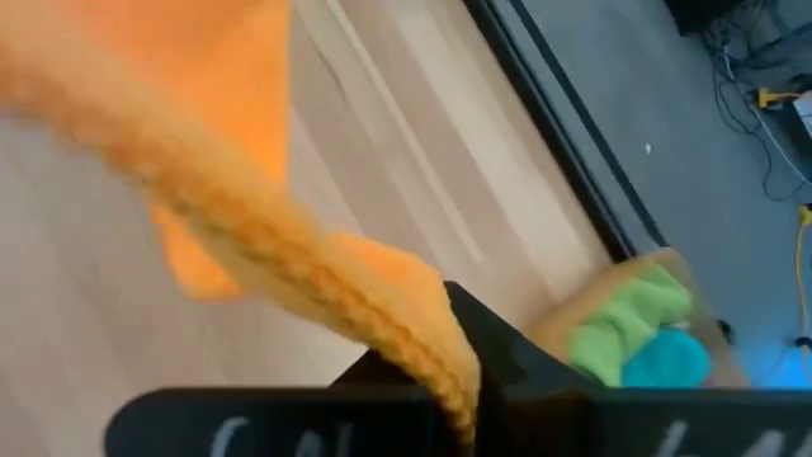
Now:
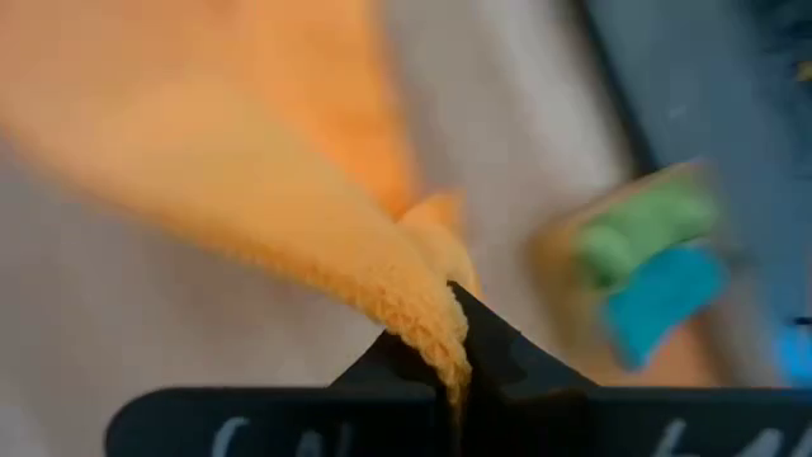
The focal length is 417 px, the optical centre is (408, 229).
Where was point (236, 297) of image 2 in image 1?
hidden
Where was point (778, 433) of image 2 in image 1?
on the gripper
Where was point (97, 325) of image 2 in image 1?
out of view
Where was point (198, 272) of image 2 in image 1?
hidden
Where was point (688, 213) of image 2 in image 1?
[669, 297]
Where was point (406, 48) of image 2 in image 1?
[383, 167]
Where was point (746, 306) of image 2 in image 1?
[739, 382]
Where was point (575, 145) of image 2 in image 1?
[553, 236]
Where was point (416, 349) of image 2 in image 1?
on the gripper
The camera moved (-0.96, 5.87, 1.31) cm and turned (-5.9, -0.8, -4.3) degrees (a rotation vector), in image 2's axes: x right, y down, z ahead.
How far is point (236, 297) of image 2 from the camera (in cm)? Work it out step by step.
In image 1: hidden, so can't triangulate
Estimated depth ≈ 27.6 cm
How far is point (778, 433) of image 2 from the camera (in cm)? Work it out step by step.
In image 1: it moves with the camera, so can't triangulate
Estimated depth ≈ 3.7 cm
